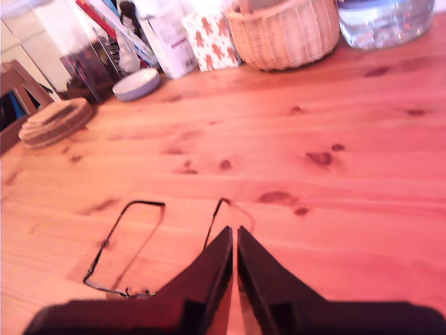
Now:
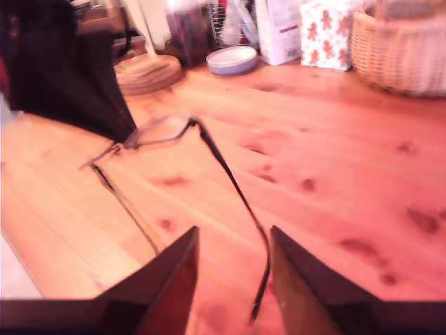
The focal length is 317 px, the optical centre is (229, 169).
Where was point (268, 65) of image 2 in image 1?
[172, 79]
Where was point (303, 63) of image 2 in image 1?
[201, 69]
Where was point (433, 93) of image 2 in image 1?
[309, 59]
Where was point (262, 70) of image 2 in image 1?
[167, 85]
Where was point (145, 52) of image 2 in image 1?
[49, 102]
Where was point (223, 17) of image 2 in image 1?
[116, 47]
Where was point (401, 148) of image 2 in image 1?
[294, 109]
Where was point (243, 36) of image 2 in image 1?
[141, 60]
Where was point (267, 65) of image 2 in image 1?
[171, 79]
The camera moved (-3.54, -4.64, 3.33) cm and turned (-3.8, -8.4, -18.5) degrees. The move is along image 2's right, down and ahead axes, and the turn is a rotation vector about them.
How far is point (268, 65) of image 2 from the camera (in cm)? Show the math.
In image 1: (172, 79)
Lens distortion: small
Corrected for the turn = (172, 79) rotated by (3.8, 8.4, 18.5) degrees = (253, 51)
Shift in x = 253 - 268 = -15 px
Pixels from centre = 253 - 229 = 24 px
Depth = (focal length · move right - pixels from centre · move ahead) / shift = (317 · (-3.54) - 24 · 3.33) / (-15) = (-1122.18 - 79.92) / (-15) = -1202.1 / (-15) = 80.1 cm
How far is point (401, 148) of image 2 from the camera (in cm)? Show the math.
In image 1: (294, 109)
Lens distortion: small
Corrected for the turn = (294, 109) rotated by (3.8, 8.4, 18.5) degrees = (365, 117)
Shift in x = 365 - 401 = -36 px
Pixels from centre = 365 - 229 = 136 px
Depth = (focal length · move right - pixels from centre · move ahead) / shift = (317 · (-3.54) - 136 · 3.33) / (-36) = (-1122.18 - 452.88) / (-36) = -1575.06 / (-36) = 43.8 cm
